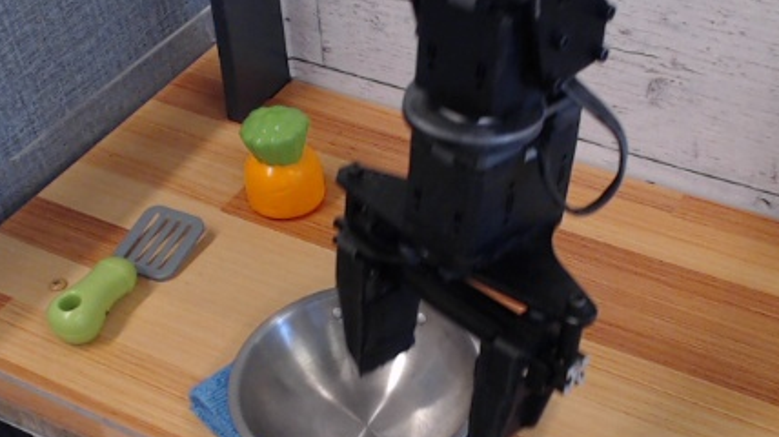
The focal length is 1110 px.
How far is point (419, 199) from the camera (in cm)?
32.6
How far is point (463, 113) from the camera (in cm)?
30.0
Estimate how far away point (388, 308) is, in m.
0.376
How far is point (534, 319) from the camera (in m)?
0.325
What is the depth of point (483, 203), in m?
0.311
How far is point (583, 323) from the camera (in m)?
0.310
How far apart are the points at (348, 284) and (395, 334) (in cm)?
3.3
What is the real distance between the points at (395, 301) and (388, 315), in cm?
0.6
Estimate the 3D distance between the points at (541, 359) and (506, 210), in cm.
4.5
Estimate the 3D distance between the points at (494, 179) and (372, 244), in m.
0.064
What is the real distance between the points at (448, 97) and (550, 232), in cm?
6.3
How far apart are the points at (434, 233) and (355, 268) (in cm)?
4.0
